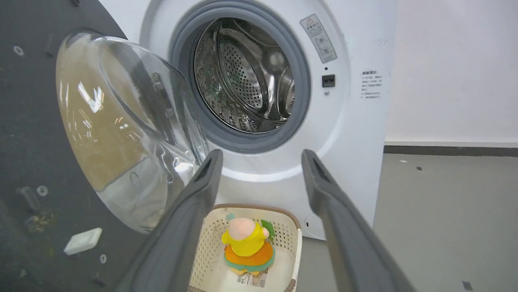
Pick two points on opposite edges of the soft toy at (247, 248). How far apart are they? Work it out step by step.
Real size ≈ 14.7 cm
Edges: (247, 271), (248, 218)
Size in pixels = √((248 − 247)² + (271 − 218)²) = 53 px
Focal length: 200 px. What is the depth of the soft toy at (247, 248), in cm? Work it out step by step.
Depth = focal length × real size ÷ size in pixels = 200 × 14.7 ÷ 53 = 55.5 cm
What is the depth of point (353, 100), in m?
0.347
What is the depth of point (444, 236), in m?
0.540
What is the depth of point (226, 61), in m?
0.825
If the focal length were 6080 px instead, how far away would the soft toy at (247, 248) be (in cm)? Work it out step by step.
Depth = focal length × real size ÷ size in pixels = 6080 × 14.7 ÷ 53 = 1686.3 cm
